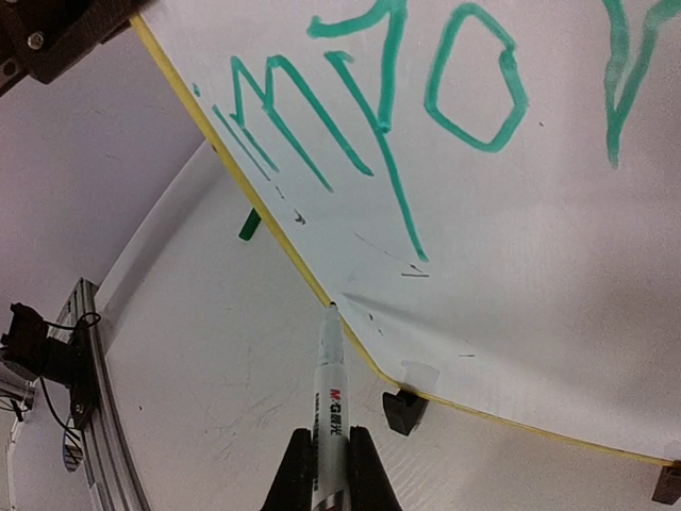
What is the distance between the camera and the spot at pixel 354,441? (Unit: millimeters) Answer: 81
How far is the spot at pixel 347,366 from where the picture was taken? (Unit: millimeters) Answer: 246
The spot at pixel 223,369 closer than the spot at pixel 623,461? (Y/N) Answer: N
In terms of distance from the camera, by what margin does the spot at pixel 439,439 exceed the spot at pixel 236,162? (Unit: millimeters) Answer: 77
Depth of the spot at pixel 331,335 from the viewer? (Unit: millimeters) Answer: 123
